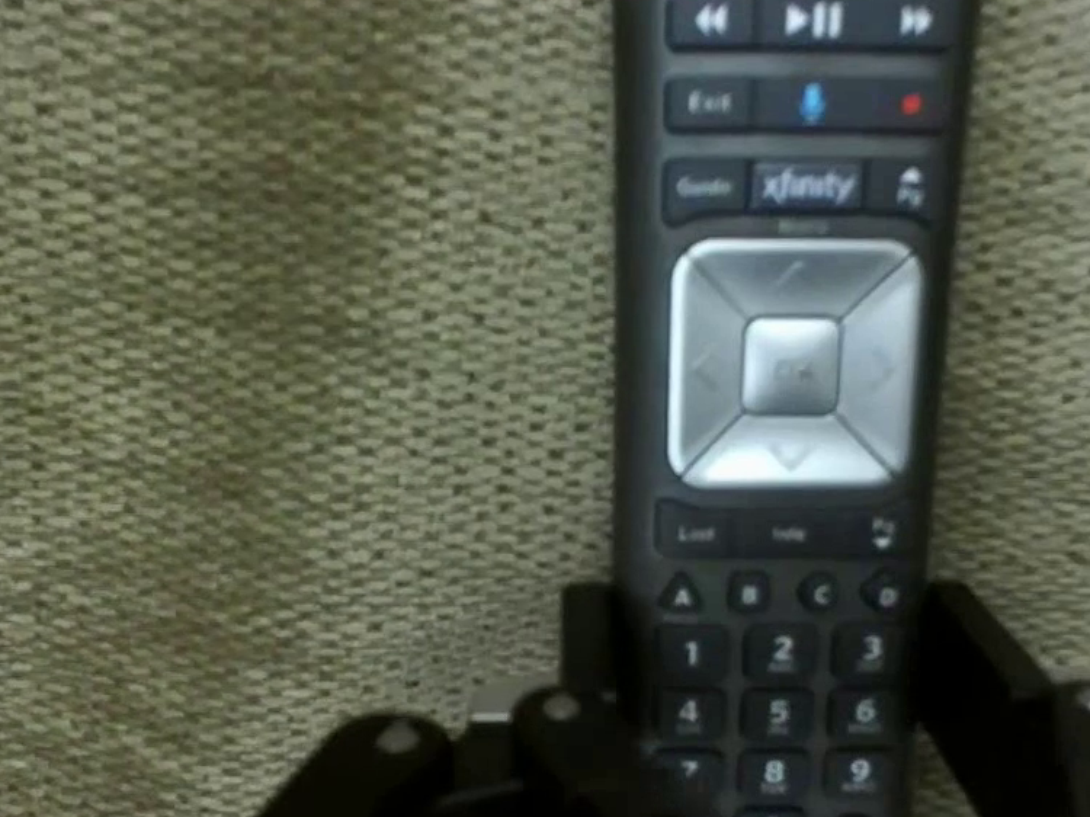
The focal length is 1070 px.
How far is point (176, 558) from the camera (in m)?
0.17
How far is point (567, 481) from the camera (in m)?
0.17
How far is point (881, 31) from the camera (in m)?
0.13
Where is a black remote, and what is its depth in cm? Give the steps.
Pixel: (792, 82)
Endpoints: (618, 432), (932, 433)
Span in the image = sqrt((932 - 618)^2 + (433 - 432)^2) = 314 px
Physical span ≈ 4.3 cm
Depth = focal length * physical span / span in the image = 1070 * 4.3 / 314 = 14.7 cm
